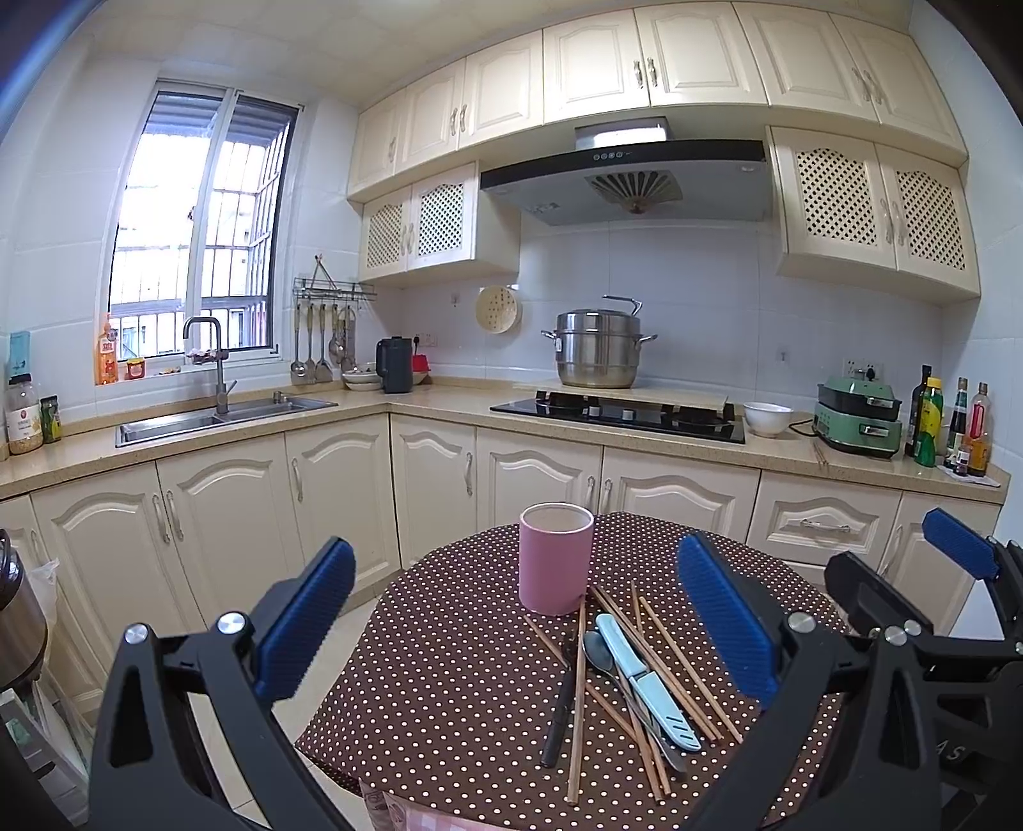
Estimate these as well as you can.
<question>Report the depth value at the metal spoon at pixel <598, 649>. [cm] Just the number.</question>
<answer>30.7</answer>
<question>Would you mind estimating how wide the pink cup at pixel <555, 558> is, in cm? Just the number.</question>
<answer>7.5</answer>
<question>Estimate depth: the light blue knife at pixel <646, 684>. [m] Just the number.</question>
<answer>0.257</answer>
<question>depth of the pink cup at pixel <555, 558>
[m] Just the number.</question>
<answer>0.391</answer>
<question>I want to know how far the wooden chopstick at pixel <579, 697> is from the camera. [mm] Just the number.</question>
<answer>251</answer>
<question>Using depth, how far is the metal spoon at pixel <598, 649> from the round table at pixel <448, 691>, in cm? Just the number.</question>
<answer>13.9</answer>
